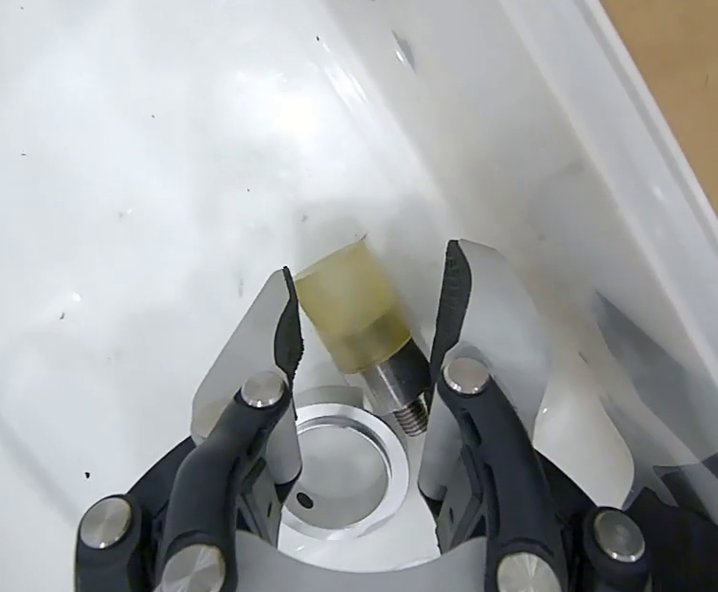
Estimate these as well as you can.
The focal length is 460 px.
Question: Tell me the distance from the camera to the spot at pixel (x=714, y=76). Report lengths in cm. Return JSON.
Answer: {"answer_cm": 12}

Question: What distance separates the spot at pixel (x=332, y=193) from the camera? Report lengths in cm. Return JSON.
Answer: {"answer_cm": 14}

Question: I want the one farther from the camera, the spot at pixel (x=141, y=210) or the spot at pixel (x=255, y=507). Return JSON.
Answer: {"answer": "spot at pixel (x=141, y=210)"}

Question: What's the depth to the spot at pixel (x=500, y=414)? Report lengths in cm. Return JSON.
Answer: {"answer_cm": 8}

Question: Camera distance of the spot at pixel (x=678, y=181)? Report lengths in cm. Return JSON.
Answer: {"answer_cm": 6}

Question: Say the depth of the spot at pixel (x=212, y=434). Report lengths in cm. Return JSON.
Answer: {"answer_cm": 8}

